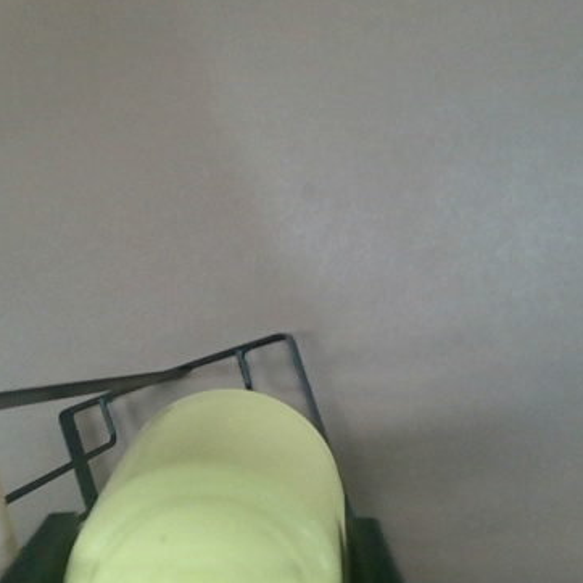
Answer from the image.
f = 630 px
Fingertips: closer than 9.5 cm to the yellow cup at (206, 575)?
Yes.
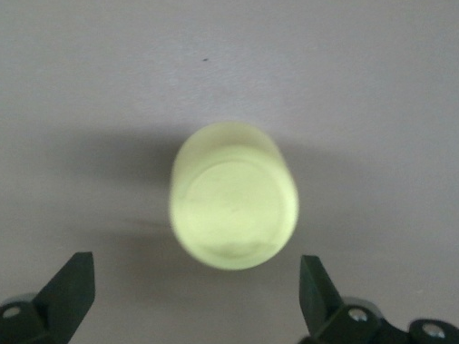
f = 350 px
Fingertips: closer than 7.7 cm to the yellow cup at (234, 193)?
Yes.
